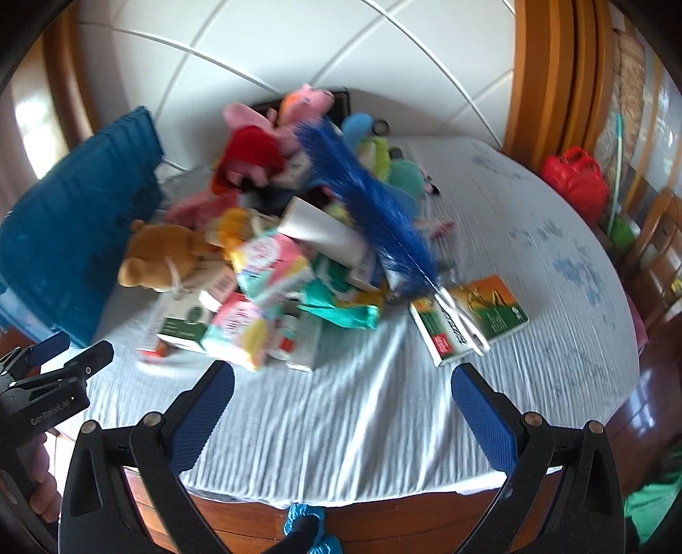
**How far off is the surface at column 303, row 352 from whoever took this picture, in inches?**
11.6

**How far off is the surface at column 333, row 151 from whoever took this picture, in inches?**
13.6

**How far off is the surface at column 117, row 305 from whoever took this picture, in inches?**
15.3

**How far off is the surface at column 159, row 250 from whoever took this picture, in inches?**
11.4

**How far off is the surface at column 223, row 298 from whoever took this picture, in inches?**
12.2

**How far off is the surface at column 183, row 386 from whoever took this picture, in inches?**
11.3

